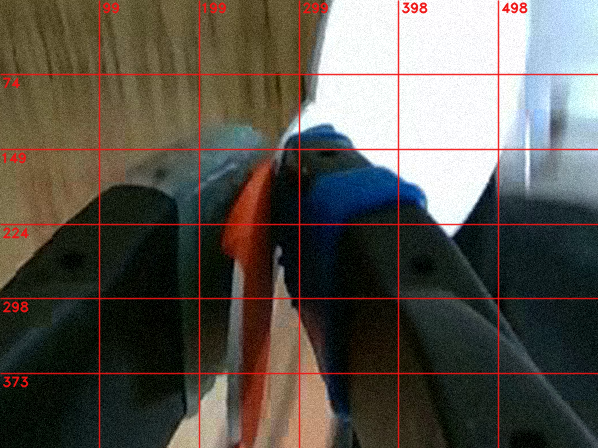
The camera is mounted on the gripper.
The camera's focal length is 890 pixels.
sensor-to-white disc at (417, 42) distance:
14.6 cm.
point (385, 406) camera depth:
8.3 cm.
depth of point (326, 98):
13.2 cm.
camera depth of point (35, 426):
7.3 cm.
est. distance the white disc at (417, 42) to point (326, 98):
2.5 cm.
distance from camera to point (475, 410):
6.7 cm.
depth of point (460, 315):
7.6 cm.
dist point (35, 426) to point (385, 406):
3.0 cm.
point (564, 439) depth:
6.4 cm.
